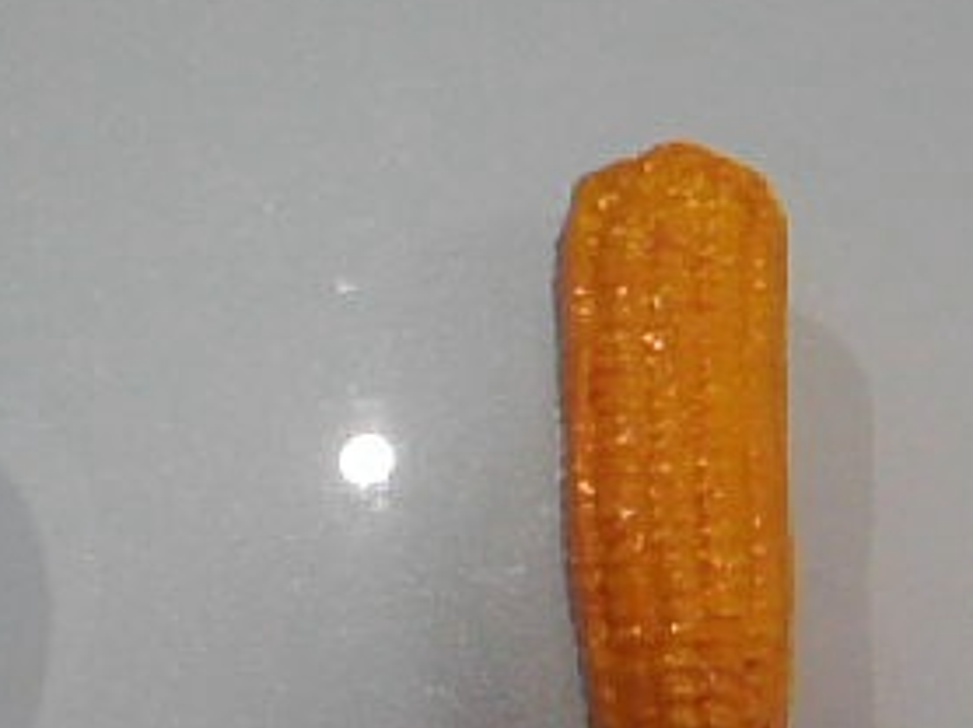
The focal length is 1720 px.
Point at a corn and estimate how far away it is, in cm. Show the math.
Location: (673, 246)
Endpoints: (565, 499), (786, 494)
Size in pixels = √((786 − 565)² + (499 − 494)²) = 221 px
Actual size ≈ 4.0 cm
Distance = focal length × actual size ÷ size in pixels = 1720 × 4.0 ÷ 221 = 31.1 cm
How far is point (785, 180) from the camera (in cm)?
38.0
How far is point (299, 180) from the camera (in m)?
0.402
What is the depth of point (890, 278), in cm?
36.4
